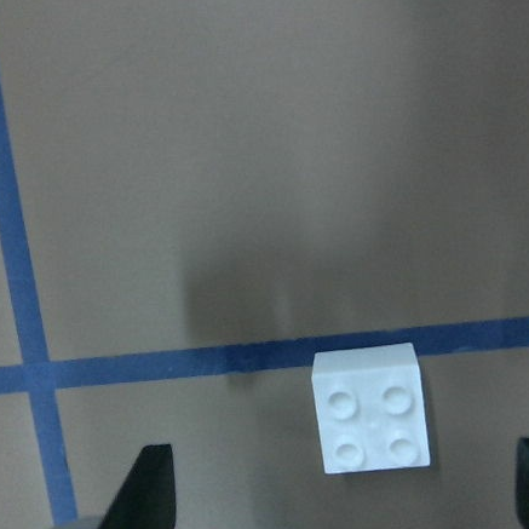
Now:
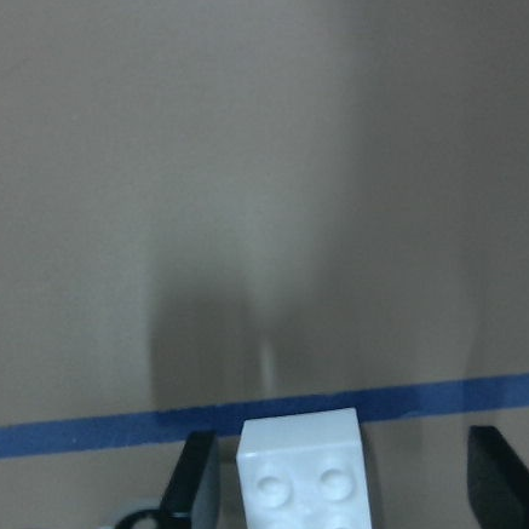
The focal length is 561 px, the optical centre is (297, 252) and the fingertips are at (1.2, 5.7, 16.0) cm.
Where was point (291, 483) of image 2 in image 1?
[358, 400]
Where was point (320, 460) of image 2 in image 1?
[383, 380]
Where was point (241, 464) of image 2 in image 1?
[315, 382]
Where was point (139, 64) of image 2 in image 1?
[228, 46]
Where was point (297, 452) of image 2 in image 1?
[363, 373]
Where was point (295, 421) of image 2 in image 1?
[361, 352]
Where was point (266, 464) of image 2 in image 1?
[337, 382]
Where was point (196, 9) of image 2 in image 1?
out of view
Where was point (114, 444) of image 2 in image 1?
[204, 372]
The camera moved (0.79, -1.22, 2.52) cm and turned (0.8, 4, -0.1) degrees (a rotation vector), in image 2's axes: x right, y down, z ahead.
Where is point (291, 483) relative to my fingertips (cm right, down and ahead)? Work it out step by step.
Match in image 1: (358, 400)
Lens distortion: small
Without the rotation = (358, 400) rotated by (-0.8, -4, 0.1) degrees = (318, 408)
Parallax in y = 408 − 483 = -75 px
Pixels from centre = 408 − 252 = 156 px
Depth = (focal length × move down − pixels from centre × move ahead) / parallax = (561 × (-1.22) − 156 × 2.52) / (-75) = (-684.42 − 393.12) / (-75) = -1077.54 / (-75) = 14.4 cm
Right of the camera = (x − centre x) × depth / focal length = (291 − 297) × 14.4 / 561 = -0.2 cm
Down from the camera = (y − centre y) × depth / focal length = (483 − 252) × 14.4 / 561 = 5.9 cm
Offset = (right, down, depth) − fingertips = (-0.2, 5.9, 14.4) − (1.2, 5.7, 16.0) = (-1.4, 0.2, -1.6) cm
Is that point where the fingertips would close? yes
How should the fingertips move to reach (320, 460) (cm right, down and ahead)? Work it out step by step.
Match in image 1: (383, 380)
Lens distortion: small
Without the rotation = (383, 380) rotated by (-0.8, -4, 0.1) degrees = (343, 387)
Parallax in y = 387 − 460 = -73 px
Pixels from centre = 387 − 252 = 135 px
Depth = (focal length × move down − pixels from centre × move ahead) / parallax = (561 × (-1.22) − 135 × 2.52) / (-73) = (-684.42 − 340.2) / (-73) = -1024.62 / (-73) = 14.0 cm
Right of the camera = (x − centre x) × depth / focal length = (320 − 297) × 14.0 / 561 = 0.6 cm
Down from the camera = (y − centre y) × depth / focal length = (460 − 252) × 14.0 / 561 = 5.2 cm
Offset = (right, down, depth) − fingertips = (0.6, 5.2, 14.0) − (1.2, 5.7, 16.0) = (-0.6, -0.5, -2.0) cm
Is that point where the fingertips would close? yes
